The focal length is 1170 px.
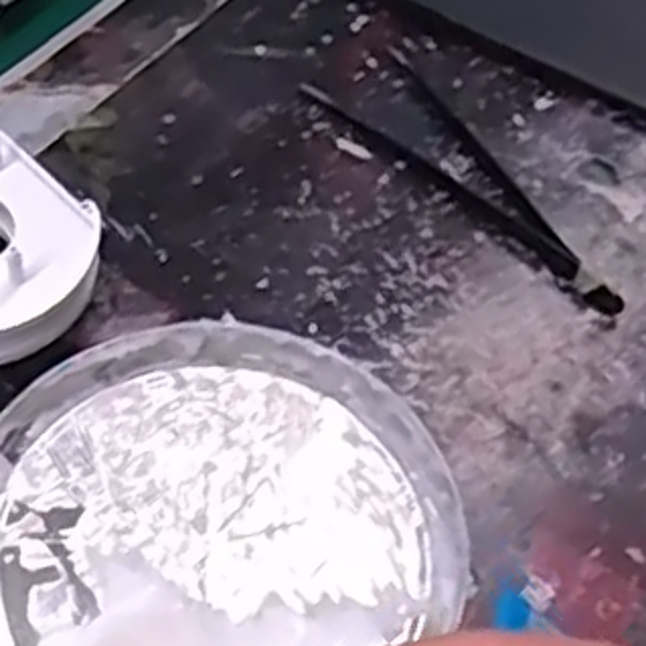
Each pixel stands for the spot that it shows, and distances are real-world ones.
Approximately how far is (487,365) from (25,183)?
14.5cm

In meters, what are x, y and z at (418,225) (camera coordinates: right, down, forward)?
(0.030, -0.031, 0.380)

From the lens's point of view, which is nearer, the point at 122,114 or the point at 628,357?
the point at 628,357

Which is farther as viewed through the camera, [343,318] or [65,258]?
[343,318]

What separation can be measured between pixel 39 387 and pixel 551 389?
147 mm

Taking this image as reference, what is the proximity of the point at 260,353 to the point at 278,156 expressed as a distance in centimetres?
8.5

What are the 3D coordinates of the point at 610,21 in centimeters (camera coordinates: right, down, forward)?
(10.4, -10.9, 43.3)

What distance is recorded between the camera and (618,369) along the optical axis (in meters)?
0.349

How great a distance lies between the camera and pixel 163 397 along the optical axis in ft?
1.083

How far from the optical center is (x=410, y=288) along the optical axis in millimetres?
363

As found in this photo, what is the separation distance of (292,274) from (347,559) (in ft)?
0.324

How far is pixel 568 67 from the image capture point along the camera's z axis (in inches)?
16.58

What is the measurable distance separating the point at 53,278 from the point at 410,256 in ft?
0.380

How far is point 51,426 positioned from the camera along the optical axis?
0.321 m

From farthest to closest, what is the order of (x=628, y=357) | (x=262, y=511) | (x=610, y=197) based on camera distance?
(x=610, y=197) > (x=628, y=357) > (x=262, y=511)

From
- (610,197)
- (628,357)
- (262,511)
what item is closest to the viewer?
(262,511)

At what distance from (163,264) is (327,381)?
0.221 feet

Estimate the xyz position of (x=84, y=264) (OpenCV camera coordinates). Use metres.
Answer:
(-0.067, -0.016, 0.323)

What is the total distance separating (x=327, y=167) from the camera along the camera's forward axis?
15.45 inches

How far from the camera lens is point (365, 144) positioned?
1.309 feet

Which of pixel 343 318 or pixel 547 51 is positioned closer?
pixel 343 318

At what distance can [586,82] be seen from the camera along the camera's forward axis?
41.8 centimetres

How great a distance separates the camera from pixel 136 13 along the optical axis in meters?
0.437
